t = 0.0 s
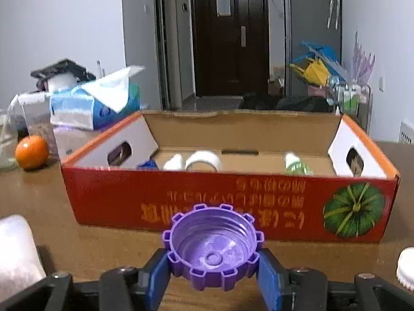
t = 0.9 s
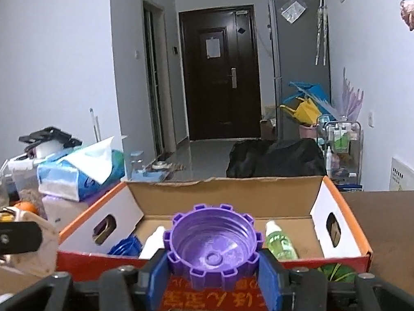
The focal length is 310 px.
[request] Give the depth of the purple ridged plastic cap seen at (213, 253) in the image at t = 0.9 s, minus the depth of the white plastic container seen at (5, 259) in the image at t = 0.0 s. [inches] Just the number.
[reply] -1.9
